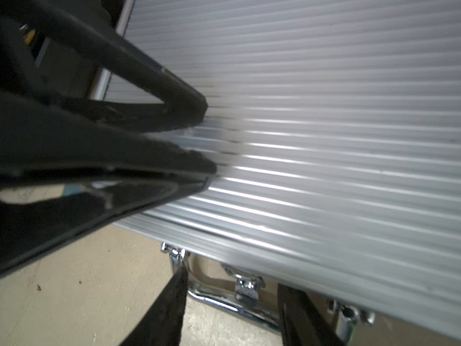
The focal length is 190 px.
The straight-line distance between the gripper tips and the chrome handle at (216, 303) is 51 mm.
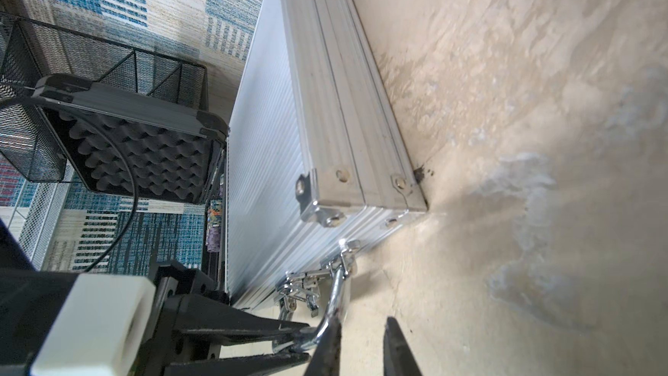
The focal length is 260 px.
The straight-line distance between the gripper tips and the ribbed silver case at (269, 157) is 133 mm.
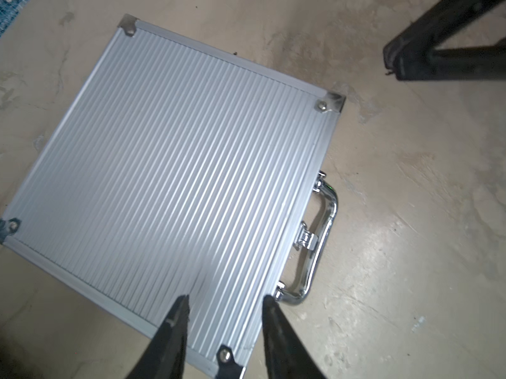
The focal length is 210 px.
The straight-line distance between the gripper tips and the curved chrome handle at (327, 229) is 145 mm.
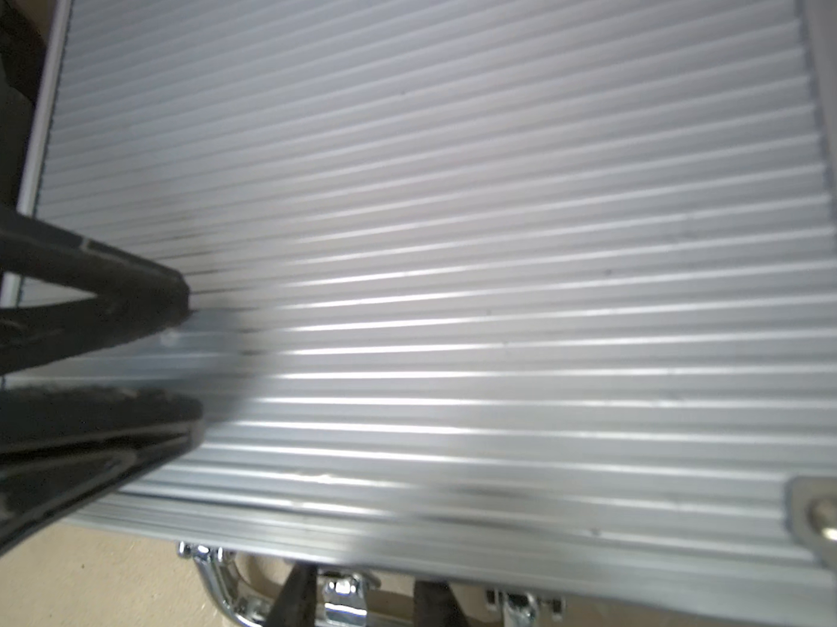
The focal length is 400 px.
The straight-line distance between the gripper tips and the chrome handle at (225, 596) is 87 mm.
